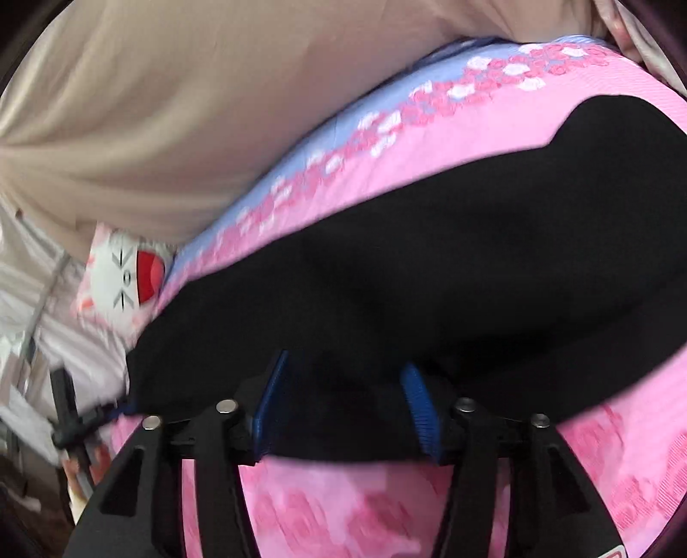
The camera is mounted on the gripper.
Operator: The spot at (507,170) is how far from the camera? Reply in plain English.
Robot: The range from the camera to the spot at (507,170) is 0.140m.
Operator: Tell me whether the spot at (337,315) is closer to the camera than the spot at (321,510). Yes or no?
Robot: No
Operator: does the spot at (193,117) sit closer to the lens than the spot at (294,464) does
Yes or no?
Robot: No
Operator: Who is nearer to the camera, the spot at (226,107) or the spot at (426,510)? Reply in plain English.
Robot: Between the spot at (426,510) and the spot at (226,107), the nearer to the camera turns out to be the spot at (426,510).
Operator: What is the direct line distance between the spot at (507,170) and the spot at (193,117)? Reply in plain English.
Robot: Straight-line distance, the spot at (507,170) to the spot at (193,117): 0.435m.
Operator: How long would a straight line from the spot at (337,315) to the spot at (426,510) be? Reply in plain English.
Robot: Taking depth into account, the spot at (337,315) and the spot at (426,510) are 0.123m apart.
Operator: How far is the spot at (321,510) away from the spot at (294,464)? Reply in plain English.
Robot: The straight-line distance between the spot at (321,510) and the spot at (294,464) is 0.036m.
